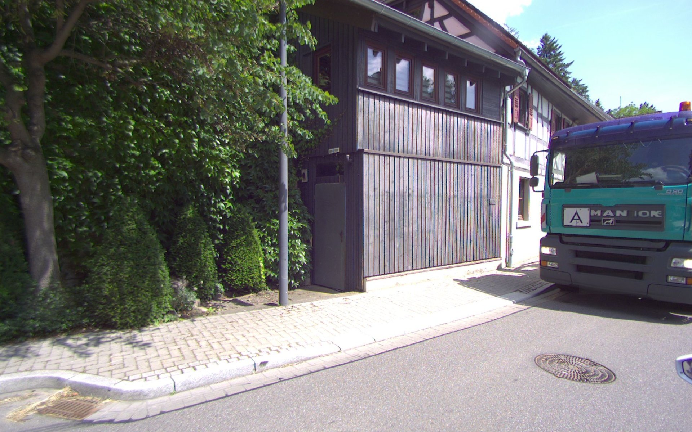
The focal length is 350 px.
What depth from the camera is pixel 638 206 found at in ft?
18.9

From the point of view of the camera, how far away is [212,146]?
673 cm

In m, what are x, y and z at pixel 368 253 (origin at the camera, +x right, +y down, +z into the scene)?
(0.36, 0.63, 6.59)

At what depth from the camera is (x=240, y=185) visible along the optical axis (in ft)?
23.5

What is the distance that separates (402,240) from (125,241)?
470 centimetres

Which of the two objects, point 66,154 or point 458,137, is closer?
point 66,154

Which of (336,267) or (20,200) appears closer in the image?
(20,200)

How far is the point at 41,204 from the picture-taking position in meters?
4.27

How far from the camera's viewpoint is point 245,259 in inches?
247

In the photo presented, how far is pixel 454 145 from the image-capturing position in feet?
26.8

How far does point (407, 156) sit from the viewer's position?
23.1ft

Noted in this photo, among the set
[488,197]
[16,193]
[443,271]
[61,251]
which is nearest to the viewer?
[16,193]

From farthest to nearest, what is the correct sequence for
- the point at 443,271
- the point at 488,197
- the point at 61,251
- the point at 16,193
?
1. the point at 488,197
2. the point at 443,271
3. the point at 61,251
4. the point at 16,193

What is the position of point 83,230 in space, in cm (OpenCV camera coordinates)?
(-412, 18, 550)

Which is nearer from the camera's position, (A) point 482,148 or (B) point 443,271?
(B) point 443,271

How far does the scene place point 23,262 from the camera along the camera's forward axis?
14.1ft

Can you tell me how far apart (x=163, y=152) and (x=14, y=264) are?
2.69 meters

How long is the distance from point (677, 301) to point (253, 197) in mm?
7954

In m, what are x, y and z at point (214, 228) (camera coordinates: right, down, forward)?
(-2.63, 0.18, 6.98)

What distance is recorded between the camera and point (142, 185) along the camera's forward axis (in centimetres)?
601

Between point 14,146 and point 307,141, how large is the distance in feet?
14.5

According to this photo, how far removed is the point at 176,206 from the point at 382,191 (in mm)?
3788

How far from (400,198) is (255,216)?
9.37 ft
